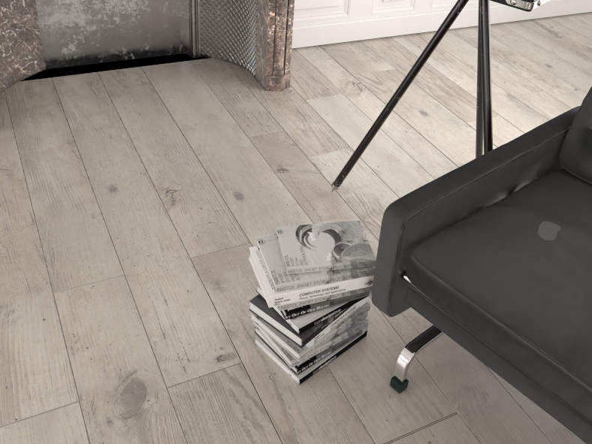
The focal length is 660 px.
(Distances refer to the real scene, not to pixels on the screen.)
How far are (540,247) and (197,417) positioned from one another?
977mm

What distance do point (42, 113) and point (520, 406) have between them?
2292 millimetres

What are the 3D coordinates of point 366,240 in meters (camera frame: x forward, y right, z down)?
(1.84, 0.19, 0.05)

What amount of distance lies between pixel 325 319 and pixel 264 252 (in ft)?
0.81

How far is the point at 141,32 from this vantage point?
3407 millimetres

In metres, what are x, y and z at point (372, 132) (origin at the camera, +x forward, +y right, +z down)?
(2.41, 0.28, -0.33)

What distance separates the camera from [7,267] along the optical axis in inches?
86.7

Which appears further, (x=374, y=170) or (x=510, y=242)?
(x=374, y=170)

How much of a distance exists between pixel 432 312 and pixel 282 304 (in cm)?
39

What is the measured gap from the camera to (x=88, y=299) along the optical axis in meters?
2.11

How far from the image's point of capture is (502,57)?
3.82 metres

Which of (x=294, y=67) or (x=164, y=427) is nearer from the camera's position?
(x=164, y=427)

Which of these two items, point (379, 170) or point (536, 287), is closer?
point (536, 287)

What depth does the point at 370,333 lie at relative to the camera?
2062 millimetres

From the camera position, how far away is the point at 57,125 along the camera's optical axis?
290 centimetres

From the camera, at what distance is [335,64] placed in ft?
11.7

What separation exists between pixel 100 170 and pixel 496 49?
2.50 metres

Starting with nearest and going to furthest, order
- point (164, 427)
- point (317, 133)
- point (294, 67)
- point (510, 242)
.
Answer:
point (510, 242), point (164, 427), point (317, 133), point (294, 67)

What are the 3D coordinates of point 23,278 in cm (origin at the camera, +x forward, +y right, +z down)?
(216, -86, 17)

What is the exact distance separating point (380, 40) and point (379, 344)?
2393 millimetres

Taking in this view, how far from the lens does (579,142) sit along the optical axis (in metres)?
1.90

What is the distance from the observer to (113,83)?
3236 mm

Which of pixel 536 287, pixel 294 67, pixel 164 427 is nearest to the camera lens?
pixel 536 287
